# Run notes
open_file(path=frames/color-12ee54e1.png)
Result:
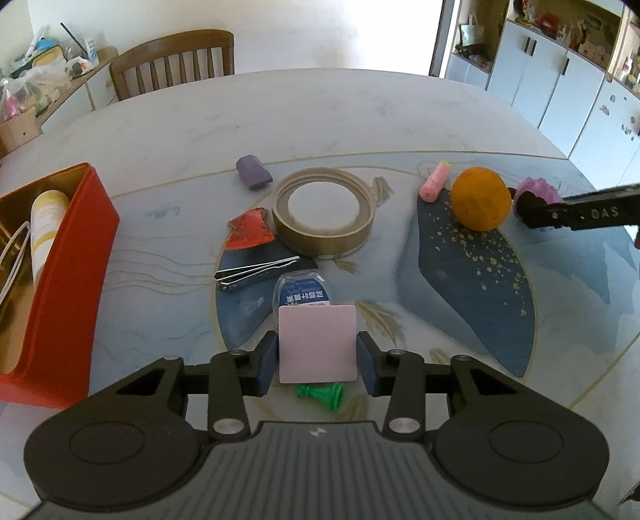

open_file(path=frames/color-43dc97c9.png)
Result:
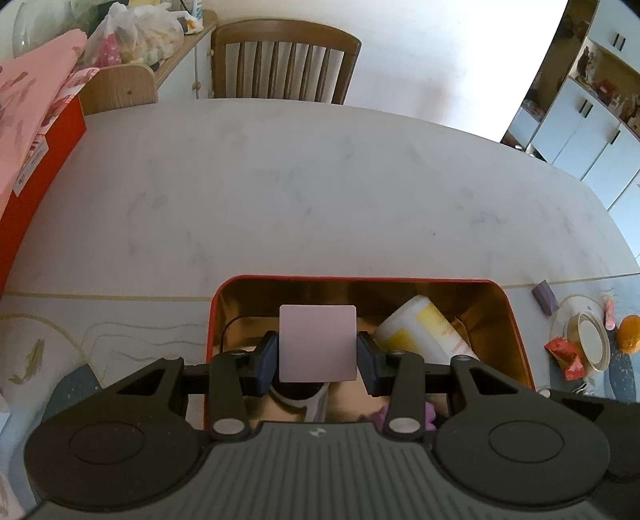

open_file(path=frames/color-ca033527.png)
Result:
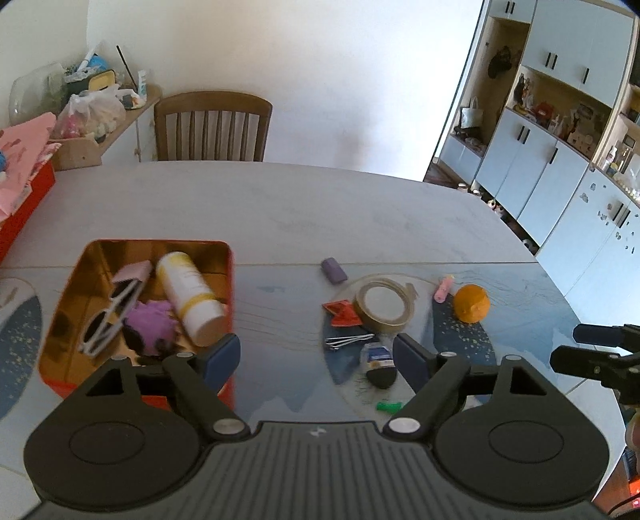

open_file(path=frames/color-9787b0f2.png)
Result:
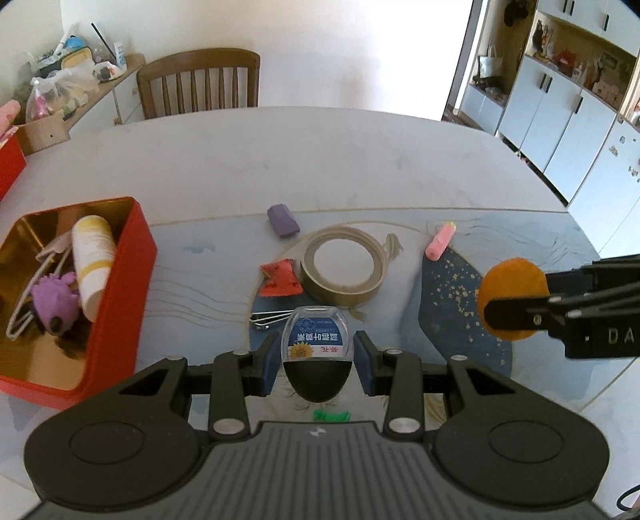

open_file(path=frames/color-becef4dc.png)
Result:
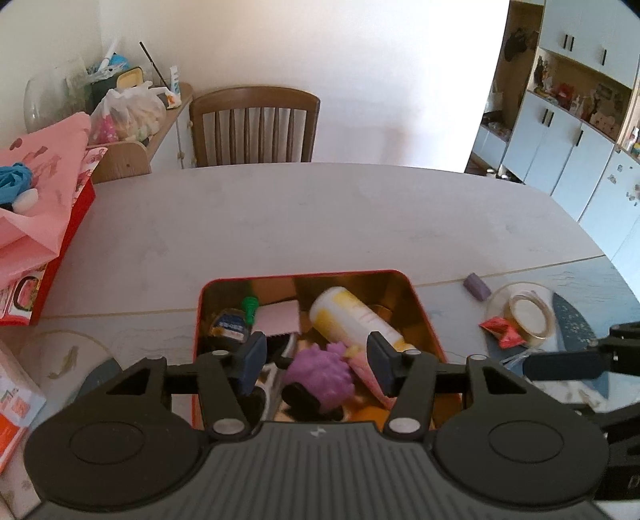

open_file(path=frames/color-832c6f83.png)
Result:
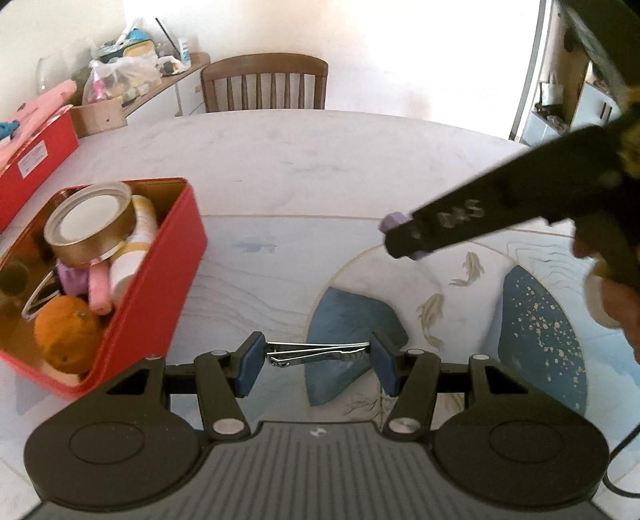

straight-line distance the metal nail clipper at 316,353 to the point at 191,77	99.1 cm
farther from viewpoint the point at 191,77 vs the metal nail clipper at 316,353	the point at 191,77
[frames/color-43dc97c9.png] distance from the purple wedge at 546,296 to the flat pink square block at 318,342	26.3 cm
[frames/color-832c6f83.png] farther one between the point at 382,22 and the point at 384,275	the point at 382,22
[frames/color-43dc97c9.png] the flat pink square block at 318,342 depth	14.2 cm
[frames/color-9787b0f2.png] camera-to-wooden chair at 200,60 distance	79.9 cm
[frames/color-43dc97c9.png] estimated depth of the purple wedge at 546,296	24.7 cm
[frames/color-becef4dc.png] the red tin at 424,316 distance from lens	23.6 cm
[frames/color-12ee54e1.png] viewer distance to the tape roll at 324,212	21.1 cm
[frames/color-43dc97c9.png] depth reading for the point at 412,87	94.7 cm
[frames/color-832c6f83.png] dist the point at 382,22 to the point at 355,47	14.5 cm
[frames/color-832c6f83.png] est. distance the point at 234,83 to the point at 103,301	102.8 cm
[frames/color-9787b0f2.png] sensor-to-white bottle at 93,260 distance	19.5 cm
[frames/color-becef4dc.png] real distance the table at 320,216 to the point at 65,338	36.6 cm
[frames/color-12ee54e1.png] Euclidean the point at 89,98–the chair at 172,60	35.1 cm
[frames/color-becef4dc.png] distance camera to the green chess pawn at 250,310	26.1 cm
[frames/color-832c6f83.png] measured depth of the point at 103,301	16.2 cm
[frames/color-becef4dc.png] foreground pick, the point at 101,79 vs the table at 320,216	the table at 320,216
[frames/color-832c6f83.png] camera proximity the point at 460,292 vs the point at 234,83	the point at 460,292
